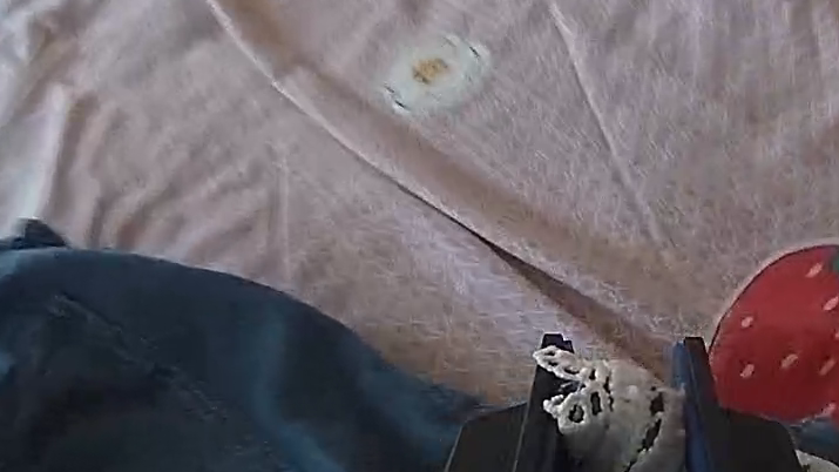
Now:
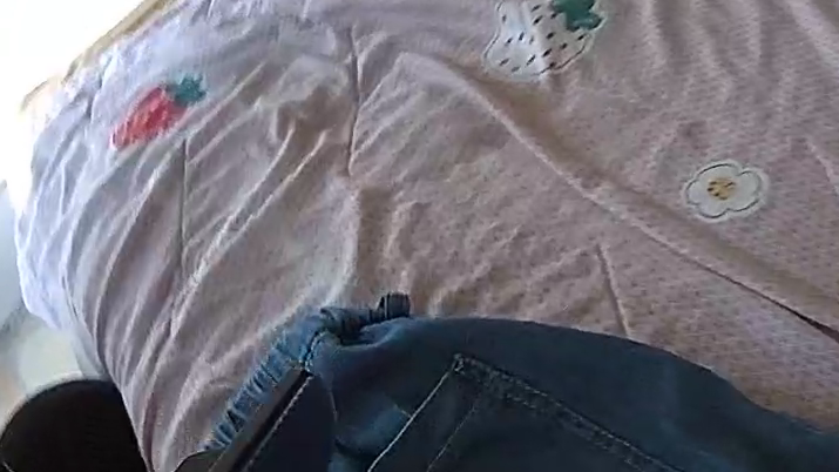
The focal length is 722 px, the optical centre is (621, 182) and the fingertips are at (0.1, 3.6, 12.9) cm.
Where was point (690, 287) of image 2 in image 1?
[359, 200]
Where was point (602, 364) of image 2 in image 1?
[206, 310]
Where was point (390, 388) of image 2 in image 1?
[5, 332]
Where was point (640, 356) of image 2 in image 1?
[247, 300]
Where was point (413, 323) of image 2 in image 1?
[31, 256]
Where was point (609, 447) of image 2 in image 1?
[209, 418]
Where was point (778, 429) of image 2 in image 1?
[417, 409]
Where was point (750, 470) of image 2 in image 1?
[356, 464]
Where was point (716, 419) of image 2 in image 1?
[334, 390]
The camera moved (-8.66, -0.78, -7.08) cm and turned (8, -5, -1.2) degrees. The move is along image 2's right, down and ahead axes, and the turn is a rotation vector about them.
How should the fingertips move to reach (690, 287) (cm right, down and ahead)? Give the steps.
Same point in image 1: (359, 200)
Lens distortion: small
Corrected for the turn = (359, 200) rotated by (-8, 5, 1.2) degrees = (424, 295)
Disparity in x = 424 - 690 = -266 px
Pixels from centre = 424 - 621 = -197 px
Depth = (focal length * move right - pixels from centre * move ahead) / disparity = (722 * (-8.66) - (-197) * (-7.08)) / (-266) = (-6252.52 - 1394.76) / (-266) = -7647.28 / (-266) = 28.7 cm
Right of the camera = (x - centre x) * depth / focal length = (690 - 621) * 28.7 / 722 = 2.7 cm
Down from the camera = (y - centre y) * depth / focal length = (287 - 182) * 28.7 / 722 = 4.2 cm
From the fingertips = (right, down, depth) - fingertips = (2.7, 4.2, 28.7) - (0.1, 3.6, 12.9) = (2.6, 0.6, 15.8) cm
Between the fingers? no
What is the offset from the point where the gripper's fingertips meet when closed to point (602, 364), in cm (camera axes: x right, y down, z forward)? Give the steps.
Same point in image 1: (206, 310)
Lens distortion: too large to triangulate
Depth ~ 23.1 cm
Right of the camera ~ -0.6 cm
Down from the camera ~ 6.0 cm
From the fingertips = (right, down, depth) - fingertips = (-0.6, 6.0, 23.1) - (0.1, 3.6, 12.9) = (-0.7, 2.4, 10.2) cm
Between the fingers? no
